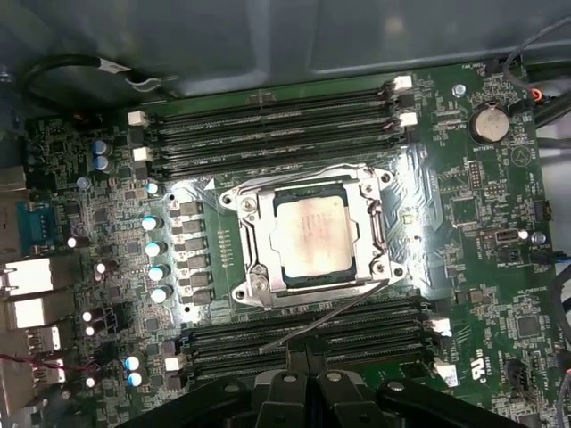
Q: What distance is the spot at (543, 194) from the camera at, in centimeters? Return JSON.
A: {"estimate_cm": 21.2}
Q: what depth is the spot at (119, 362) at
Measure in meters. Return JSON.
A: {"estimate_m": 0.206}
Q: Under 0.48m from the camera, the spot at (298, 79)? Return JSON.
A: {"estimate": true}
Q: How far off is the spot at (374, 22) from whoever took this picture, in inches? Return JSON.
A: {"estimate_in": 6.2}
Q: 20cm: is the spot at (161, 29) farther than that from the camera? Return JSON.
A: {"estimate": false}
